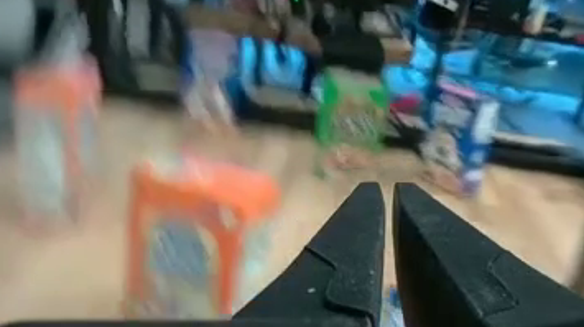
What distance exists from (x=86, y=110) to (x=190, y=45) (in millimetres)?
239

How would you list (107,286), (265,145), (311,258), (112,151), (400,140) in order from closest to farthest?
(311,258) → (107,286) → (112,151) → (265,145) → (400,140)

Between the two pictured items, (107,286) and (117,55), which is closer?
(107,286)

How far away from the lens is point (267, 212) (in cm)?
30.9

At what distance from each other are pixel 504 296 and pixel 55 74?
421 millimetres

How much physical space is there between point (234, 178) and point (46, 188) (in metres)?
0.22

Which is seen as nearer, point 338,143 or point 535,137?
point 338,143

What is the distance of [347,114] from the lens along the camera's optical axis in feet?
1.99

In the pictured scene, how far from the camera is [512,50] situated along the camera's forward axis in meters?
4.58

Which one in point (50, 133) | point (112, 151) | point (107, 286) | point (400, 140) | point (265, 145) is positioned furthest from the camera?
point (400, 140)

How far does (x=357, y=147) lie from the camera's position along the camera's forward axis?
61.8 cm

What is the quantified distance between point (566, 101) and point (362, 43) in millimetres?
4619

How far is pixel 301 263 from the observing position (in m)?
0.07

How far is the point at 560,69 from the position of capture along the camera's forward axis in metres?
4.51

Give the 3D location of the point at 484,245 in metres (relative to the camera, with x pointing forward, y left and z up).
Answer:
(0.076, -0.028, -0.012)

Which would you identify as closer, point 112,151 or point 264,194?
point 264,194

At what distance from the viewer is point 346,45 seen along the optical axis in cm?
64.4

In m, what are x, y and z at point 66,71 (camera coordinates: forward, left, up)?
(0.434, 0.175, 0.073)

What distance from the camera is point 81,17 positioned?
735mm

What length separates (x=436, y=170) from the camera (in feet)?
2.12

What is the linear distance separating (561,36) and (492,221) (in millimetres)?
4511

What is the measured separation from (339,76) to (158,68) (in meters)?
0.36

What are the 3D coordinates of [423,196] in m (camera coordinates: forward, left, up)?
(0.096, -0.024, -0.006)
